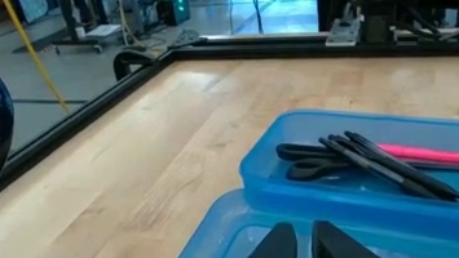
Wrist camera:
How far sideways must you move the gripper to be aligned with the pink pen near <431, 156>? Right by 147 mm
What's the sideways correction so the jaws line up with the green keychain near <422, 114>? Not in this picture
